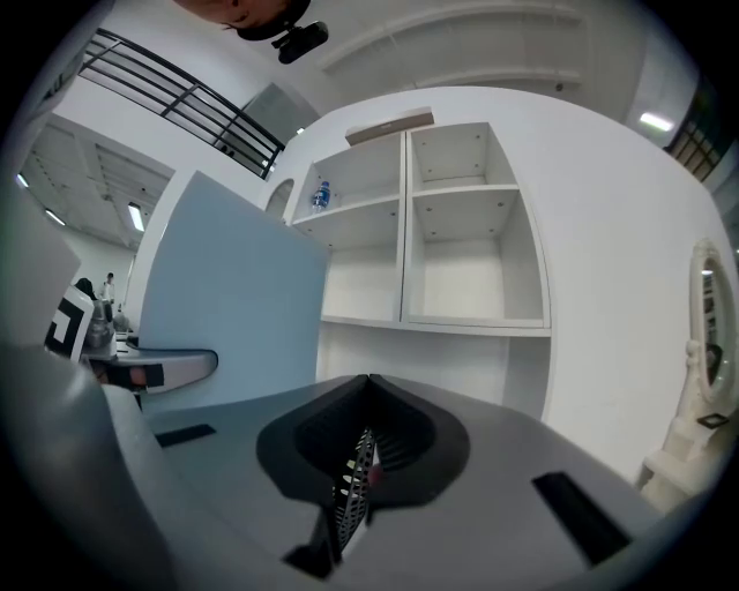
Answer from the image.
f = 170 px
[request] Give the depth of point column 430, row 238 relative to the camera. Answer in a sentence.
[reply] Relative to the camera, point column 430, row 238 sits at a depth of 56.1 cm.
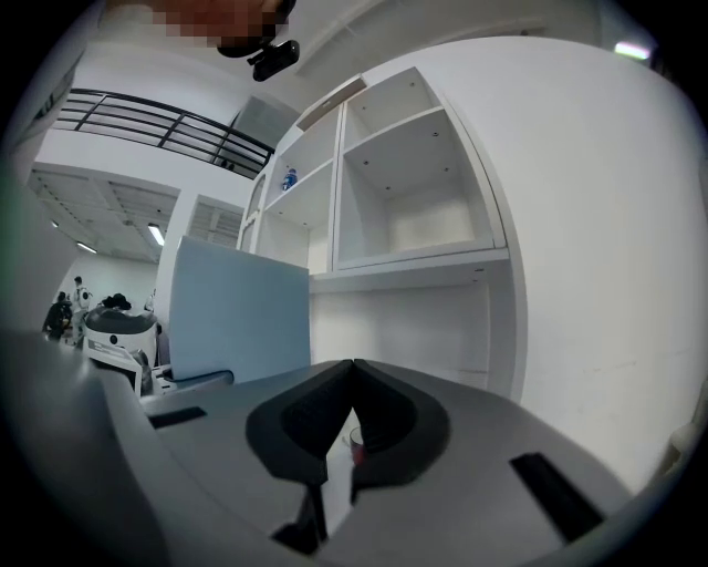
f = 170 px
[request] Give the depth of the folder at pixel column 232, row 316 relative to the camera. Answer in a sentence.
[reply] Relative to the camera, the folder at pixel column 232, row 316 sits at a depth of 21.2 cm.
